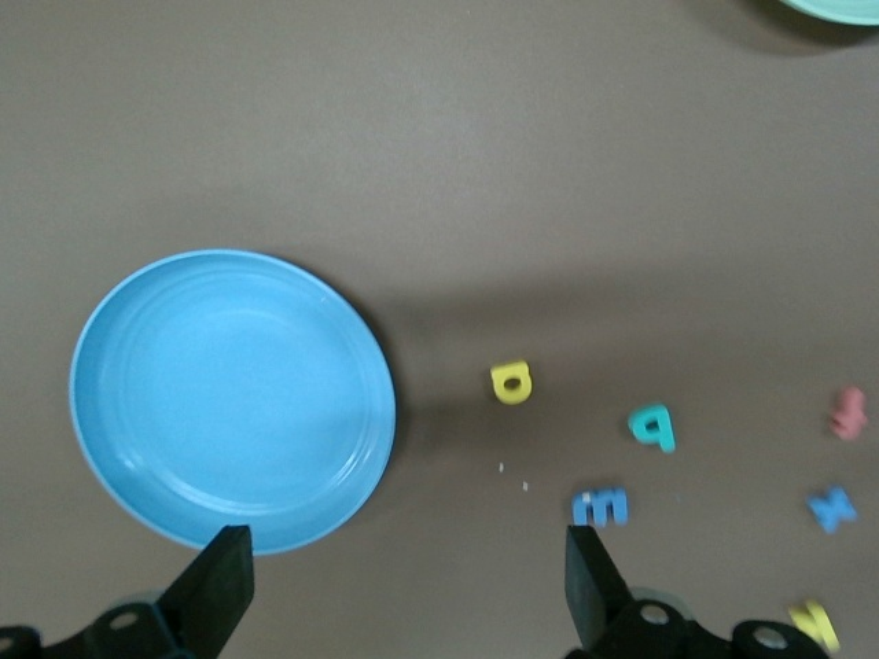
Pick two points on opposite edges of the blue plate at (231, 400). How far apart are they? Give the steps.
Real span ≈ 19.8 cm
Edge pixels: (68, 383), (395, 417)
Apparent span = √((395 - 68)² + (417 - 383)²) = 329 px
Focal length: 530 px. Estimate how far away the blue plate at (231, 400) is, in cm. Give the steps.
Distance from the camera = focal length × real span / apparent span = 530 × 19.8 / 329 = 31.9 cm
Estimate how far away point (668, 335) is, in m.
0.341
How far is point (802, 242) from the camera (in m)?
0.328
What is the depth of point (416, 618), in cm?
38.5
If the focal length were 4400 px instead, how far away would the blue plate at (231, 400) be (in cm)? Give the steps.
Distance from the camera = focal length × real span / apparent span = 4400 × 19.8 / 329 = 264.8 cm
